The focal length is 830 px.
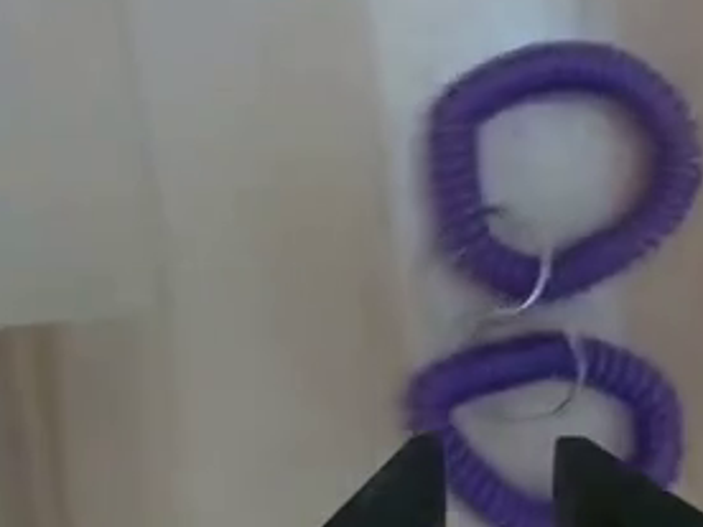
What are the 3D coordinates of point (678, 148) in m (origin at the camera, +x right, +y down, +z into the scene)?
(0.064, -0.022, 0.160)

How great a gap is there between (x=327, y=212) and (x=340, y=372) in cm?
3.0

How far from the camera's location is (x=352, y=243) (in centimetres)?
15.6

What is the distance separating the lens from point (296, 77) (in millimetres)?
154

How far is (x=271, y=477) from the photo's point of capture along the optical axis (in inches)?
6.20

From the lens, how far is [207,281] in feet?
0.508

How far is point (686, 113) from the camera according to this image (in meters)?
0.159

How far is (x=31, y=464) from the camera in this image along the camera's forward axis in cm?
15.4

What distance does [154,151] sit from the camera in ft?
0.502

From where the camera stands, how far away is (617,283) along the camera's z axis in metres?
0.160

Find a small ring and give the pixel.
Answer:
[551,428]

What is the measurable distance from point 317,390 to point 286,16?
68mm

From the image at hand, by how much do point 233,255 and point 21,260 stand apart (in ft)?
0.120

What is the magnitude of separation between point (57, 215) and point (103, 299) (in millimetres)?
17

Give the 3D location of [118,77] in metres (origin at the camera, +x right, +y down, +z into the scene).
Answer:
(-0.040, -0.032, 0.152)
